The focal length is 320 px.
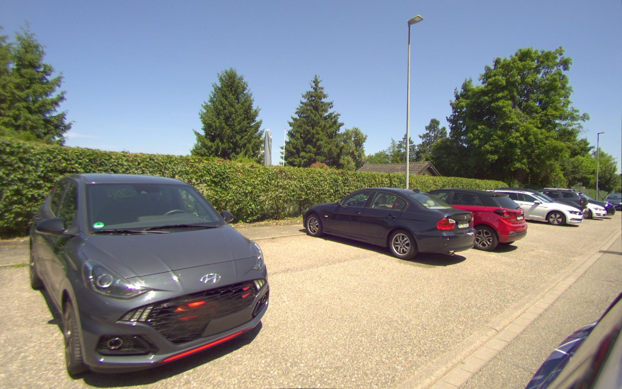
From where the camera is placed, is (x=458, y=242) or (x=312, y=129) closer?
(x=458, y=242)

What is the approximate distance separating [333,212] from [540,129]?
2750 centimetres

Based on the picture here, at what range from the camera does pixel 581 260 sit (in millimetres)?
7392

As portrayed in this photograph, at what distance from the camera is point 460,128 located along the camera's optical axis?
36429 mm

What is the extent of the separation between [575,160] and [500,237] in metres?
74.8

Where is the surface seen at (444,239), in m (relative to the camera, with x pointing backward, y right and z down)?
(-6.12, 2.62, 0.89)

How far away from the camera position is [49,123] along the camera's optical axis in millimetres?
20439

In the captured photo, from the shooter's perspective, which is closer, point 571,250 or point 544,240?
point 571,250

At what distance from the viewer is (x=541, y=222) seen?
15.1 meters

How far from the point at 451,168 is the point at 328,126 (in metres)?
14.5

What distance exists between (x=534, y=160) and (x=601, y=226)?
1858 cm

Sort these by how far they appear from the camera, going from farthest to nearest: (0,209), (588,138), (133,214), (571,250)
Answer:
1. (588,138)
2. (571,250)
3. (0,209)
4. (133,214)

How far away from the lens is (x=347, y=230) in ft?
25.8

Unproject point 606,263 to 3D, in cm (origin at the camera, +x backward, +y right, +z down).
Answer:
(-714, 666, 155)

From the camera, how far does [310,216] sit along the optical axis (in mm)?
8898

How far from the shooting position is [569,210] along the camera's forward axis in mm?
14407

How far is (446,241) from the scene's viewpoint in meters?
6.16

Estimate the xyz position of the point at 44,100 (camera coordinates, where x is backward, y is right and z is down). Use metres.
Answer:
(-18.99, -15.50, -5.12)

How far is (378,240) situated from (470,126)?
31.1 meters

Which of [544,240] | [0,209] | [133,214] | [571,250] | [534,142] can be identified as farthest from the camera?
[534,142]

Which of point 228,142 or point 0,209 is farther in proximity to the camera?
point 228,142

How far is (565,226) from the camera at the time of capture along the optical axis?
1399 cm

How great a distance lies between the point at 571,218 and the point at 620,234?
2207 mm
